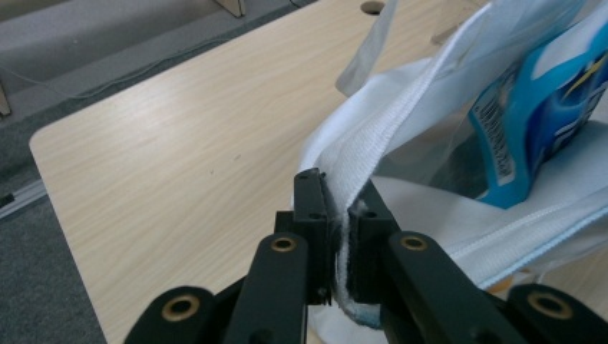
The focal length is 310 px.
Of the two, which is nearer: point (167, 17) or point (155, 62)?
point (155, 62)

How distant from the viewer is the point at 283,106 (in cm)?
40.5

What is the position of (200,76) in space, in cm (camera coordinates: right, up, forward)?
(-14.8, 13.6, 44.2)

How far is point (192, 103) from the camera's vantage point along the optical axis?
40.9 cm

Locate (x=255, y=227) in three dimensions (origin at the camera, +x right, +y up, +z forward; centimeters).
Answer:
(-4.8, -5.5, 31.0)

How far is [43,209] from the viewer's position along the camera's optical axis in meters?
1.091

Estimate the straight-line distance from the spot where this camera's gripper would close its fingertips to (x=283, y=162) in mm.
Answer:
243

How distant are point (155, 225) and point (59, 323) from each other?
0.895 metres

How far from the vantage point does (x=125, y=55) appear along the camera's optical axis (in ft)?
5.005

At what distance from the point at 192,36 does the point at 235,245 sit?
1610 mm

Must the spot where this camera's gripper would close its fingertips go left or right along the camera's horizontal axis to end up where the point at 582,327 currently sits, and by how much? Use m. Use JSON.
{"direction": "right", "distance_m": 0.036}

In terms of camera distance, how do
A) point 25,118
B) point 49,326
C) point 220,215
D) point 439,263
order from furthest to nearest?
point 25,118 > point 49,326 > point 220,215 > point 439,263

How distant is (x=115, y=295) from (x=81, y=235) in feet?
0.257

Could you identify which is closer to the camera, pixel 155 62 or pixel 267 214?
pixel 267 214

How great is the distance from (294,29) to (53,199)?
0.405 meters

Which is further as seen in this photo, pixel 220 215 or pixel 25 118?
pixel 25 118

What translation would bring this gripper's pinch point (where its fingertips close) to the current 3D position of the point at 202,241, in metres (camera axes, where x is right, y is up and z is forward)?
(-0.108, -0.060, 0.188)

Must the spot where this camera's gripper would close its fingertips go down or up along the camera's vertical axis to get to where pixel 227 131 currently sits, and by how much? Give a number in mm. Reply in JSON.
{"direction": "up", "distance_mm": 58}

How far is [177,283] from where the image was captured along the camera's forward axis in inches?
10.96

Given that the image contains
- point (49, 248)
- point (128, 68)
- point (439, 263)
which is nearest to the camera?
point (439, 263)

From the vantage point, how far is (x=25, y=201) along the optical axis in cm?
107.2

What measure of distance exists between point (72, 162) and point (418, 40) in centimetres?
50.5

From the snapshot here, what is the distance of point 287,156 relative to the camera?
0.358 meters

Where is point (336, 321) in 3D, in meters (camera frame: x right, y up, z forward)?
(0.026, -0.119, 0.248)

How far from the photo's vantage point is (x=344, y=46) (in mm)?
479

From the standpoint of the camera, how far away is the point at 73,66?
147.5 centimetres

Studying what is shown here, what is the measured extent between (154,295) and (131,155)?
17.1 centimetres
